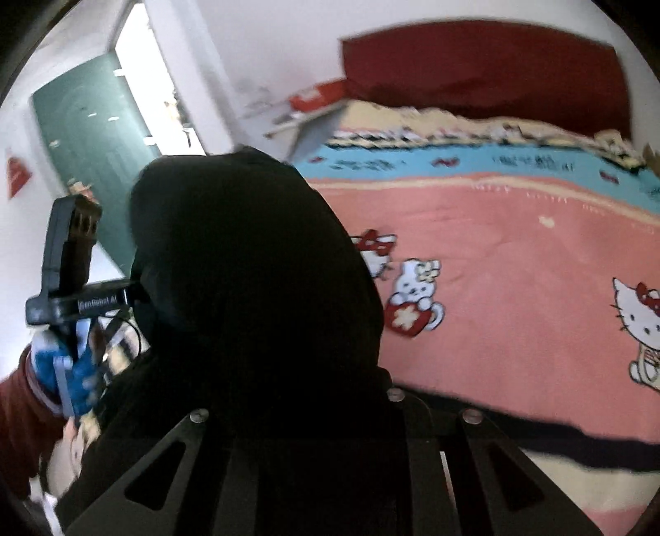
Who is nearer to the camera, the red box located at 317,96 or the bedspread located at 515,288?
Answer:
The bedspread
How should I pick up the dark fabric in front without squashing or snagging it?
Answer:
Pinch a fold gently and lift slowly.
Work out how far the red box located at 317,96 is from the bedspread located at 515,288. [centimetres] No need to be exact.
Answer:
~124 cm
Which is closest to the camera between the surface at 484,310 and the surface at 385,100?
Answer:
The surface at 484,310
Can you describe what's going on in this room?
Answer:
A gripper is close to a bunched-up black cloth in a bedroom, with a bed covered in cartoon-cat bedding behind it. On the left, a gloved hand holds another black handheld device, and a green door stands near a bright opening in the background.
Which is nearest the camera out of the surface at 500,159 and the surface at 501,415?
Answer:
The surface at 501,415
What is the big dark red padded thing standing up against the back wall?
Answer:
A headboard.
